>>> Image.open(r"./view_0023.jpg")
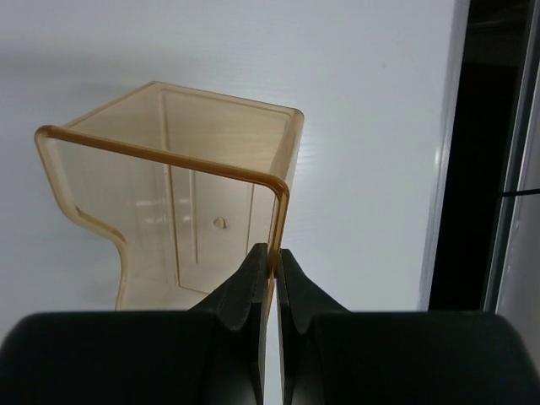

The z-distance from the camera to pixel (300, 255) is 32.3 cm.
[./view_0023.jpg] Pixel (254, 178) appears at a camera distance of 11.9 cm.
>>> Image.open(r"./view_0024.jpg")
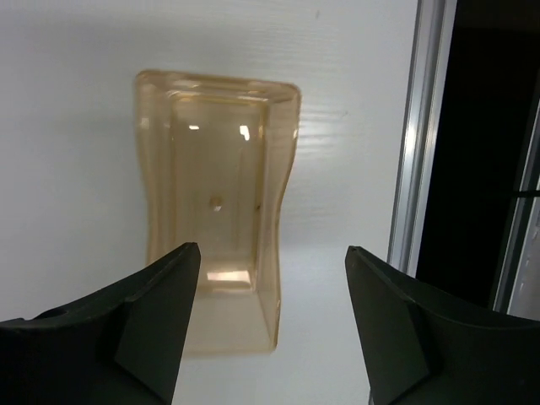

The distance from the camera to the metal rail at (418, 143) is 25.1 cm.
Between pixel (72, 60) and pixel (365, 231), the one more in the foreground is pixel (72, 60).
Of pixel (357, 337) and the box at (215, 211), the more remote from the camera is pixel (357, 337).
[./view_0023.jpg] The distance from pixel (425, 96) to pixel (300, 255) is 19.9 cm.
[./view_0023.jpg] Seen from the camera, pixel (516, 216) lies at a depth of 46.8 cm.
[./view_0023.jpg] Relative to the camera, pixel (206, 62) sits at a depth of 25.9 cm.
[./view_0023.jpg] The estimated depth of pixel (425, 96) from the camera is 32.5 cm.
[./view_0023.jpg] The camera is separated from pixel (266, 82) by 27.6 cm.
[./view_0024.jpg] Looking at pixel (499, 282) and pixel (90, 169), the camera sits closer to pixel (90, 169).
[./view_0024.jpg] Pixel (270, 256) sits 25.5 cm from the camera.
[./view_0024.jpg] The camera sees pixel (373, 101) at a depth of 23.4 cm.
